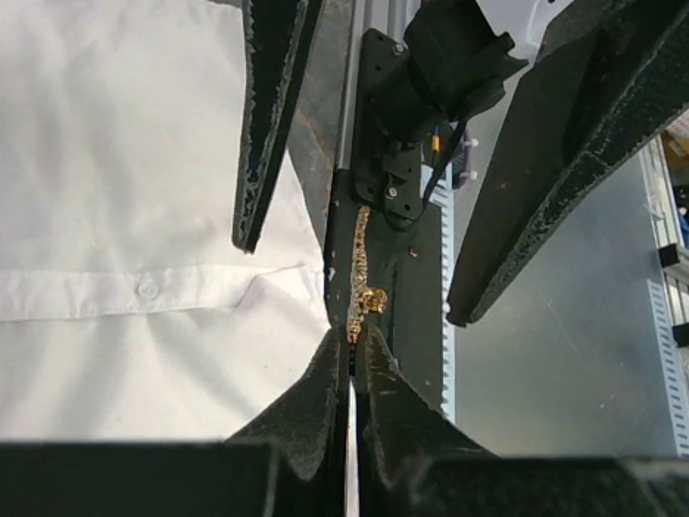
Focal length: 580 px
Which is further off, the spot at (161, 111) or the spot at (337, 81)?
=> The spot at (337, 81).
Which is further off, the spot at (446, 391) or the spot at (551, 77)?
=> The spot at (446, 391).
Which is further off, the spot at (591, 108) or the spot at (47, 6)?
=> The spot at (47, 6).
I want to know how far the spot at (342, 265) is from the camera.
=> That's 0.451 metres.
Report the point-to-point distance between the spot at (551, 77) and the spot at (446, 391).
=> The distance is about 0.377 metres.
